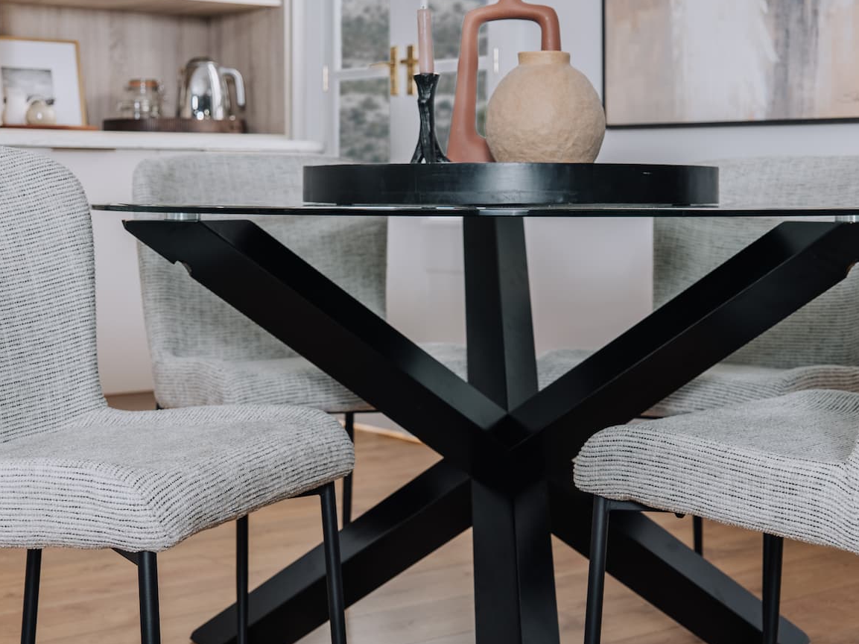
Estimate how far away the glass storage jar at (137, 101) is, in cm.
484.4
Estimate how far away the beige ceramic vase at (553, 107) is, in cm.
197.0
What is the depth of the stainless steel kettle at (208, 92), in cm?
485.2
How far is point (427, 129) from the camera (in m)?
2.06
